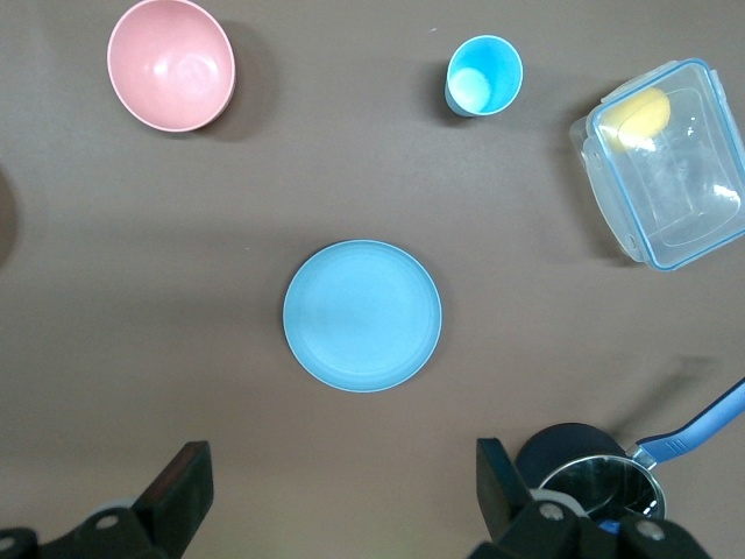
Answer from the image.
Input: Could you tell me the width of the light blue plate near x=363, y=309?
Output: That'd be about 8.0 in.
Input: Give the depth of the pink plate near x=171, y=63 relative to the camera.
Output: Around 20.5 in.
Input: How far does the light blue plate near x=363, y=309 lie from the point of view of this shot?
Output: I'd estimate 23.2 in.
Input: Distance between the pink plate near x=171, y=63 and the light blue plate near x=363, y=309 please
Output: 14.6 in
